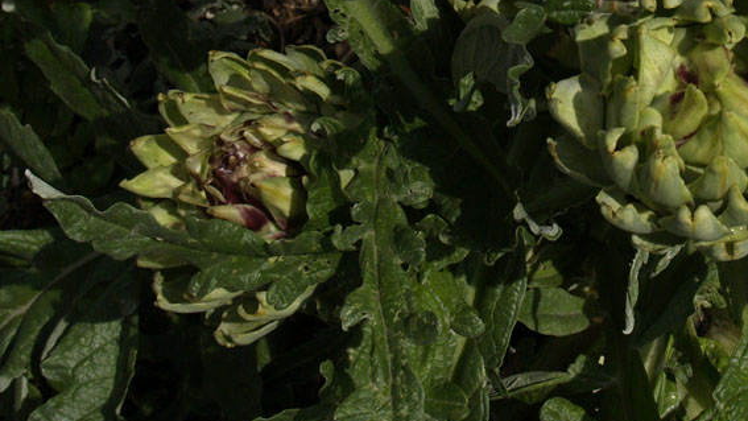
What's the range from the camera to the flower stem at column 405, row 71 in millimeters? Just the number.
692
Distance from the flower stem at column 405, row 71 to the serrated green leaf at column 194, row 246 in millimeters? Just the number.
108
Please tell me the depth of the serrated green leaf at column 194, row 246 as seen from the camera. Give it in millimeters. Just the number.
639
